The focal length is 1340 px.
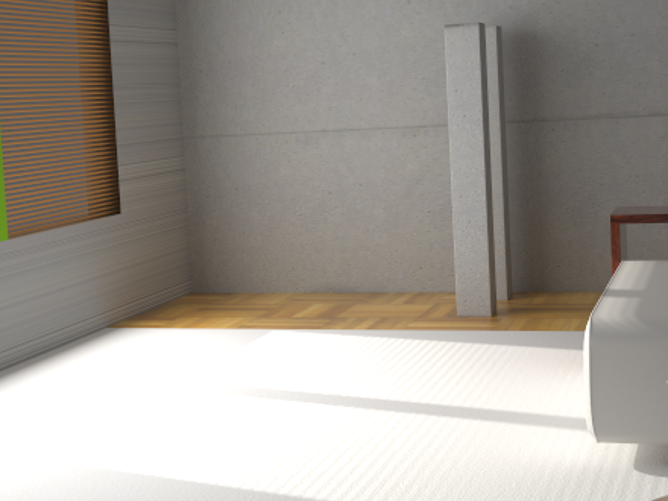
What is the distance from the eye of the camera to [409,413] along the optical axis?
560 cm

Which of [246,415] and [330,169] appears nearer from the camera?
[246,415]

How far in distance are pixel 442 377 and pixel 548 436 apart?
3.83 feet

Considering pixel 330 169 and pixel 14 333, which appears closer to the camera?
pixel 14 333

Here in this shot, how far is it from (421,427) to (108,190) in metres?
3.88

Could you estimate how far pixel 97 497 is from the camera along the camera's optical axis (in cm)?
458

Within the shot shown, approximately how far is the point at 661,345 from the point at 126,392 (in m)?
2.65

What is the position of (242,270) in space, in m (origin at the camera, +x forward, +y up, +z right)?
(9.26, -0.14, -0.64)

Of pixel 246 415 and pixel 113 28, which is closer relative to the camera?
pixel 246 415

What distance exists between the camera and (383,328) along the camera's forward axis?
762 cm

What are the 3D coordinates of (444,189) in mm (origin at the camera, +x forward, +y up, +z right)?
(8798, 402, 711)

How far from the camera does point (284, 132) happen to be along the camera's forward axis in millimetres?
9053

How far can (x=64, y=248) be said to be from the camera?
24.8 feet

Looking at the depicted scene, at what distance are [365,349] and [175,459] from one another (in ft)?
7.02

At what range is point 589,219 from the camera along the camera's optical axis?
857cm

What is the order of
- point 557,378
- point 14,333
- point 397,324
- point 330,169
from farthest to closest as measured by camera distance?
1. point 330,169
2. point 397,324
3. point 14,333
4. point 557,378

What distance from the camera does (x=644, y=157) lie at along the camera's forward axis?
332 inches

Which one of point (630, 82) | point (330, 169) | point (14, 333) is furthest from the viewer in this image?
point (330, 169)

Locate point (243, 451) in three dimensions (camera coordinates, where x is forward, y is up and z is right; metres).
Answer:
(5.10, -0.76, -0.34)

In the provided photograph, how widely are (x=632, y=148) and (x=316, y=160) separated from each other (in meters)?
2.04

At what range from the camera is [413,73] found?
345 inches

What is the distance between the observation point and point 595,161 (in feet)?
27.9

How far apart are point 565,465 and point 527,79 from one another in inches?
167
